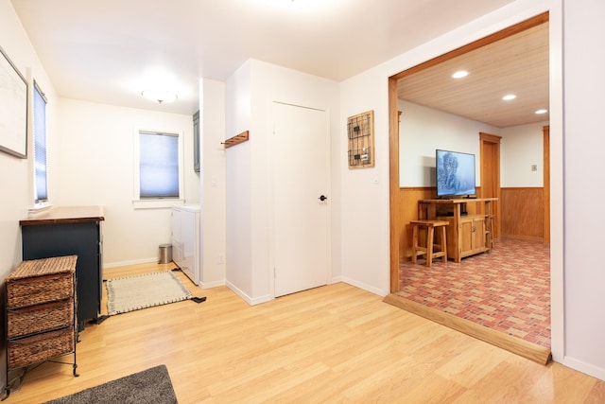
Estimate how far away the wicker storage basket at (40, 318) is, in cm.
166.4
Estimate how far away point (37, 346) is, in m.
1.656
